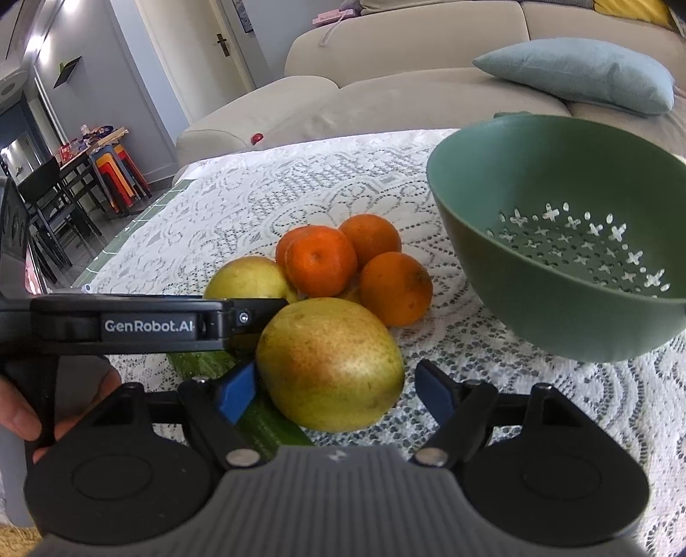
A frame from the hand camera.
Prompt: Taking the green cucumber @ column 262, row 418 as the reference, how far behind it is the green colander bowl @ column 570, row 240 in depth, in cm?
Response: The range offset of the green colander bowl @ column 570, row 240 beyond the green cucumber @ column 262, row 418 is 5.9 centimetres.

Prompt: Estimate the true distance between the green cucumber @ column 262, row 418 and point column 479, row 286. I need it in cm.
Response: A string stretched from the green cucumber @ column 262, row 418 to point column 479, row 286 would measure 12.1 centimetres.

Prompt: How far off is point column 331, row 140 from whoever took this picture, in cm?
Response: Relative to the camera, point column 331, row 140 sits at a depth of 50.4 centimetres.

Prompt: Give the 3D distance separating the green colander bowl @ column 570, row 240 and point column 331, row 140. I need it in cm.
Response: The green colander bowl @ column 570, row 240 and point column 331, row 140 sit about 41.9 centimetres from each other.

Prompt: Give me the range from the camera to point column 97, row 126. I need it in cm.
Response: The picture puts point column 97, row 126 at a depth of 203.6 centimetres.

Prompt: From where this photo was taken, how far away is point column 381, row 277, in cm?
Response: From the viewpoint of this photo, point column 381, row 277 is 17.6 centimetres away.

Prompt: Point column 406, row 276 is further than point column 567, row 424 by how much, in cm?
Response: The depth gap between point column 567, row 424 and the farther point column 406, row 276 is 10.9 centimetres.

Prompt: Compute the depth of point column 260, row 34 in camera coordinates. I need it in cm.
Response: The depth of point column 260, row 34 is 121.7 centimetres.

